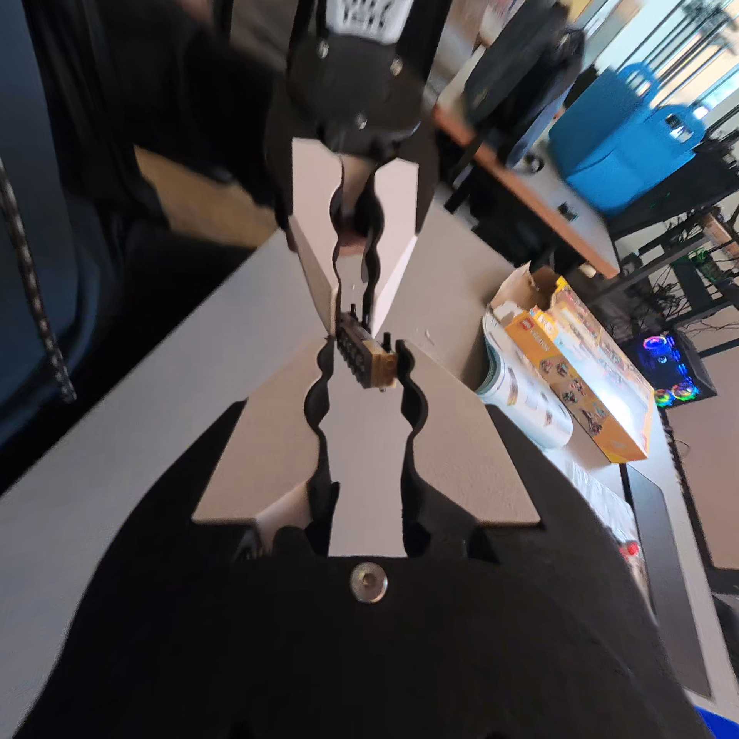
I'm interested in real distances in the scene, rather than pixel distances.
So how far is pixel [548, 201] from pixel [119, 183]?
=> 41.1 in.
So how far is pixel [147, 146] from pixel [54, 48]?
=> 2.9 in.
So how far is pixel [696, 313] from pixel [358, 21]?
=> 126.5 in.
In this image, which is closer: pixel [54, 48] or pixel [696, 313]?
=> Pixel [54, 48].
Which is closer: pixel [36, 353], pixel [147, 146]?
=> Pixel [36, 353].
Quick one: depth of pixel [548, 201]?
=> 36.3 in.
